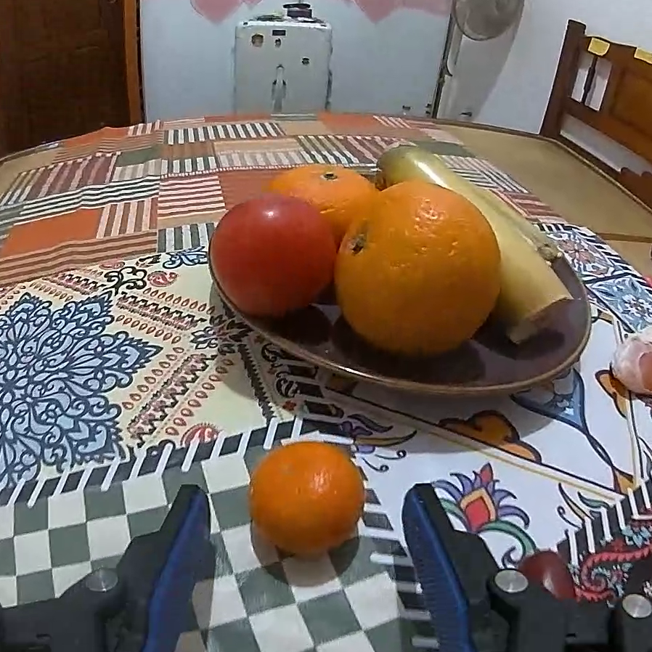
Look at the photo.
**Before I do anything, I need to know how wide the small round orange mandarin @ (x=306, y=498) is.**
about 3.3 cm

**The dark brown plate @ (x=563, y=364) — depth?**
about 16.4 cm

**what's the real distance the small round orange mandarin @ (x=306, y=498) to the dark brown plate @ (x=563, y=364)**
about 12.2 cm

